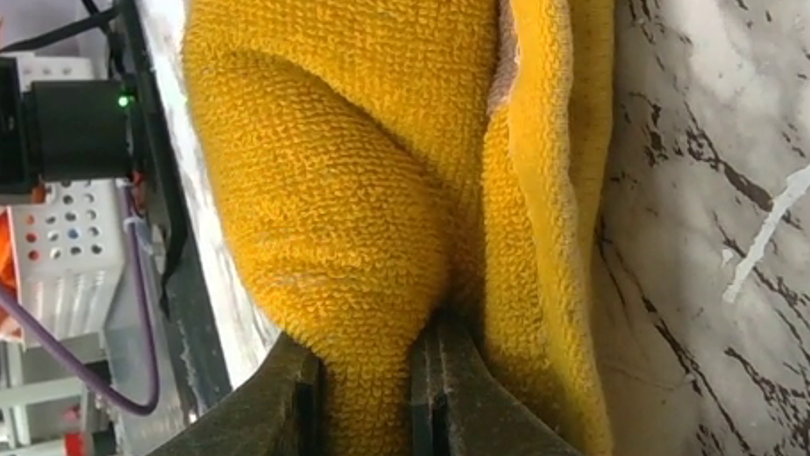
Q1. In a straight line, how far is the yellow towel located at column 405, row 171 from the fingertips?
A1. 0.039 m in a straight line.

